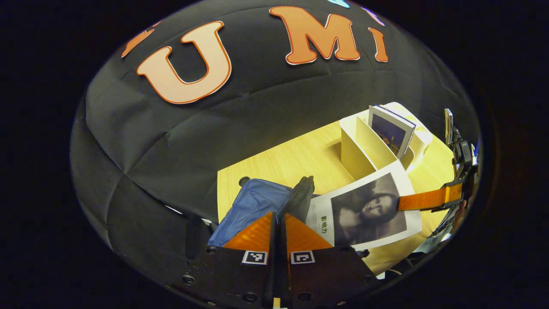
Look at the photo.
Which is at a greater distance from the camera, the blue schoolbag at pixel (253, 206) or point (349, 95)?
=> It's point (349, 95).
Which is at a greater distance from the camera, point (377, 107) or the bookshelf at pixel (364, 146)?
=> It's the bookshelf at pixel (364, 146).
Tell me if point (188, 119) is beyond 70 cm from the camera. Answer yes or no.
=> No.
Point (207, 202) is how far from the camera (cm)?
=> Estimated at 66.1 cm.
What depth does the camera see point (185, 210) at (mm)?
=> Its depth is about 551 mm.
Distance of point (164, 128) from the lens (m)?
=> The camera is 0.401 m from point (164, 128).
